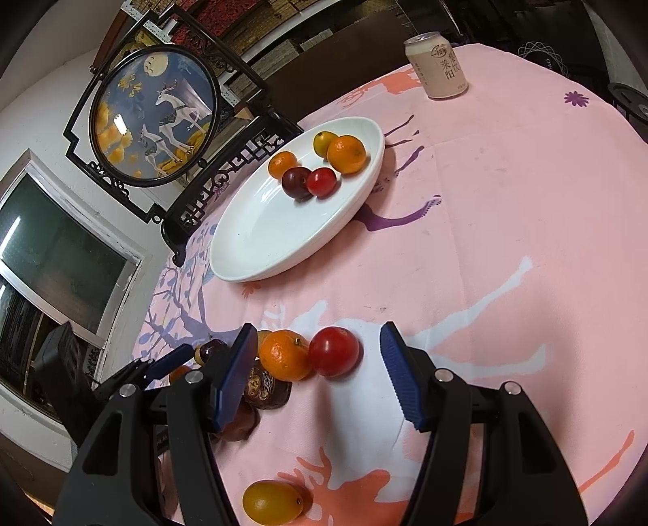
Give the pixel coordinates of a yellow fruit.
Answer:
(271,502)

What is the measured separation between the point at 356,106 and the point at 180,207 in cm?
43.0

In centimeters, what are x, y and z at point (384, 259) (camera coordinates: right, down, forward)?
(4.7, -0.4, 18.0)

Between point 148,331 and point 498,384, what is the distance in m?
0.587

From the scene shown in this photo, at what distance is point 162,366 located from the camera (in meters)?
0.191

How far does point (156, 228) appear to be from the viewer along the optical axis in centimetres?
123.6

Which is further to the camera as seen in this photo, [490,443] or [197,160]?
[197,160]

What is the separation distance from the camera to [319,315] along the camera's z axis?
0.189 m

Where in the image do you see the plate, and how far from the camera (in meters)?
(243, 259), 0.293 meters

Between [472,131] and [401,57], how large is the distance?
0.906m

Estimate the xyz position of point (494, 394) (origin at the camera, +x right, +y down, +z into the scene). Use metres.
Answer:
(0.064, 0.048, 0.066)

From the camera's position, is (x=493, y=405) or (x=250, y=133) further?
(x=250, y=133)

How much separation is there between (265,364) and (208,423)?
9.7 cm

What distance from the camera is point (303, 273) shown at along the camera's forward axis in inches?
8.85

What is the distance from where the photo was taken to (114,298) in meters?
1.044

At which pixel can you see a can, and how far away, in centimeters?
(440, 67), 20.7 centimeters

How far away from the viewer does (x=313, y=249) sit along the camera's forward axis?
0.647 ft

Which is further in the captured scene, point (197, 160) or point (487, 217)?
point (197, 160)

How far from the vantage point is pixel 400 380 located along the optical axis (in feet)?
0.290

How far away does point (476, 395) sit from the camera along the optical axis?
0.067 meters

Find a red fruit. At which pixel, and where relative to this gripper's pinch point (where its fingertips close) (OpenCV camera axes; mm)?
(334, 351), offset (7, 13, 7)
